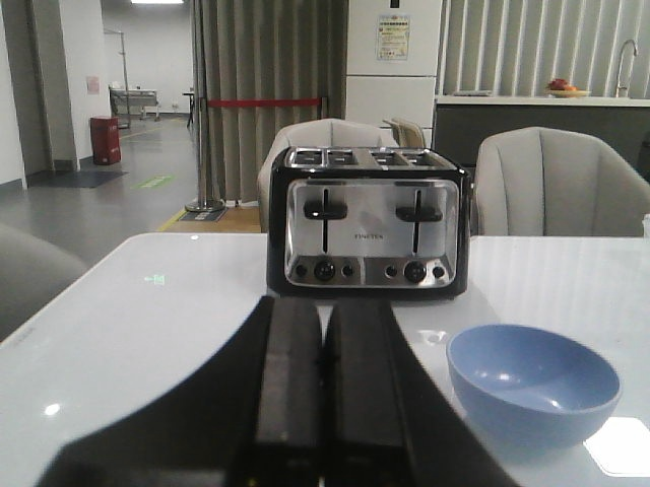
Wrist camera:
(1) Would you say point (497, 298) sits under 43 centimetres away from the camera? True or false?
Solution: false
(2) Of point (527, 400) and point (312, 365), is the latter farther from the camera? True or false?
Solution: false
(3) Where along the depth axis is point (428, 322), counting from the camera?
Solution: 61.2 centimetres
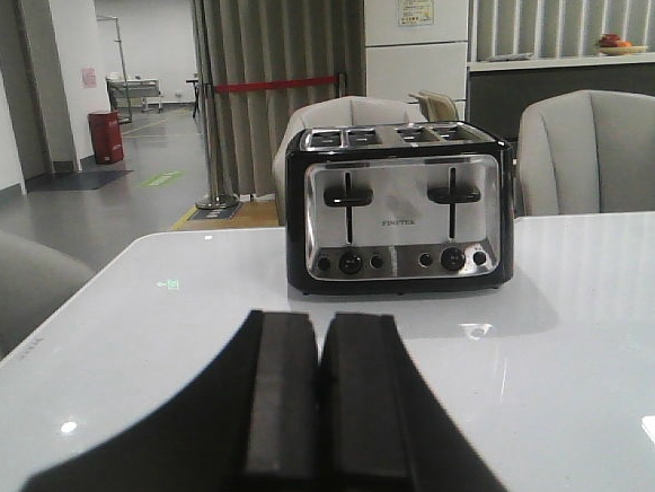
(4) Would you say point (200, 307) sits under 30 centimetres away from the camera? True or false?
Solution: false
(5) Of point (602, 121) and point (431, 246), is the latter farther from the camera? True or false?
Solution: false
(6) Where along the depth axis is point (105, 473), counting from the camera?
Solution: 6.5 centimetres
